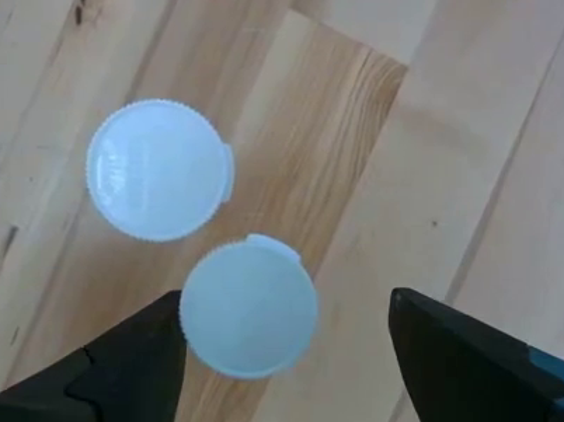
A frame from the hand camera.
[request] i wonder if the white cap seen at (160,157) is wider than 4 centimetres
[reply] No
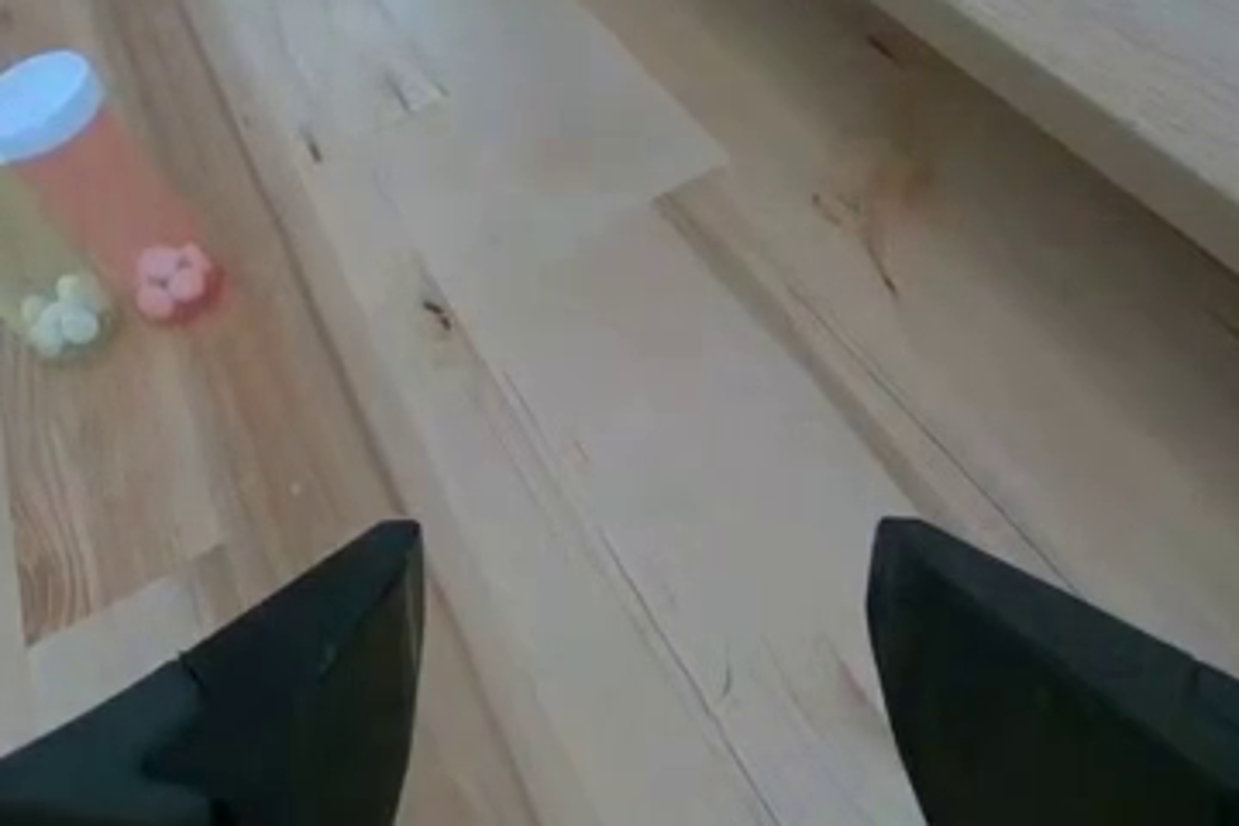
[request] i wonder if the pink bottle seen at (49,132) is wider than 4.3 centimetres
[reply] No
